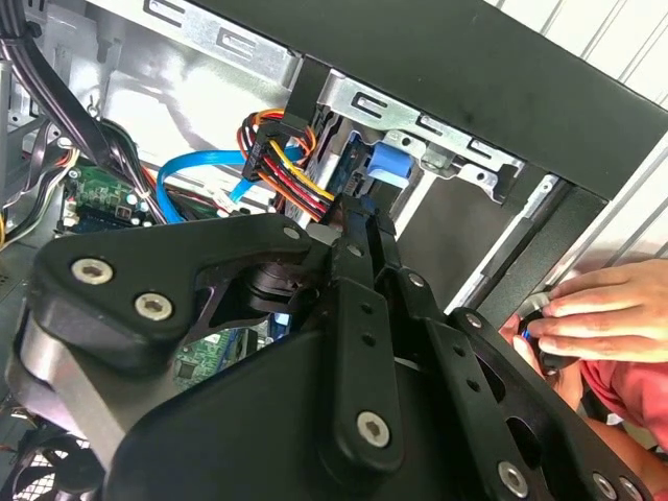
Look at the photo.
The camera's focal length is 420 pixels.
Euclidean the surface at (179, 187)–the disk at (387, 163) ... 21.2 cm
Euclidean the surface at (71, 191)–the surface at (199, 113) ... 11.1 cm
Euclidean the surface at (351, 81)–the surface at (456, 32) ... 3.6 cm
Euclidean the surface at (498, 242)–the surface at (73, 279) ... 16.0 cm
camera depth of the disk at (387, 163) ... 16.3 cm
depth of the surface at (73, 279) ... 6.6 cm
